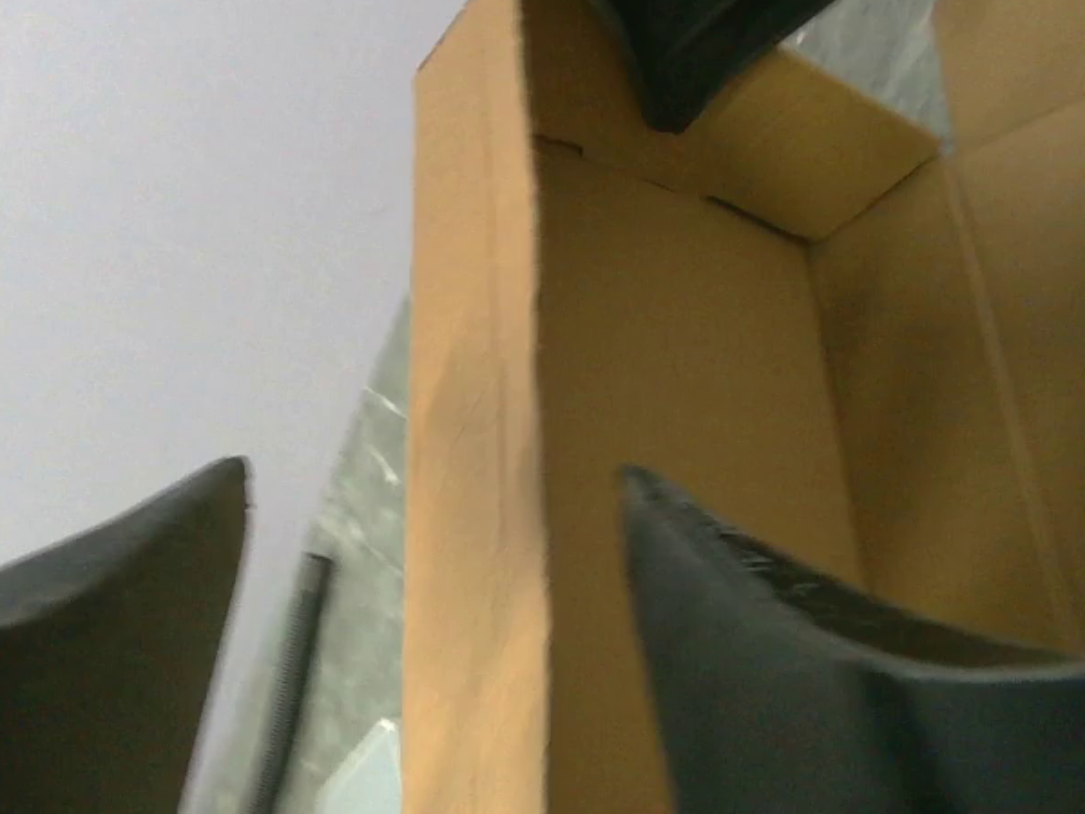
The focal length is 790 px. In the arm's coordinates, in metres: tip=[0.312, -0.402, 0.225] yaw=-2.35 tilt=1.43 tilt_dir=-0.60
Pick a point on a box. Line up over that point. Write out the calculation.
Box: pixel (854, 323)
Going straight down, the gripper lands at: (505, 494)
Offset right in the picture ≈ 0.004 m
Offset up in the picture ≈ 0.103 m
Picture right, in the arm's axes = (cos(yaw), sin(yaw)) = (cos(-2.35), sin(-2.35)) = (-0.703, -0.711)
Picture up, in the arm's axes = (-sin(yaw), cos(yaw)) = (0.711, -0.703)
Move = offset right · picture right + offset up · picture up = 0.004 · (-0.703, -0.711) + 0.103 · (0.711, -0.703) = (0.070, -0.075) m
Goal = tip + move = (0.312, -0.402) + (0.070, -0.075) = (0.382, -0.477) m
Distance to move = √(0.070² + (-0.075)²) = 0.103 m
Lined up before moving (within 0.02 m)? 0.103 ≥ 0.02, so no
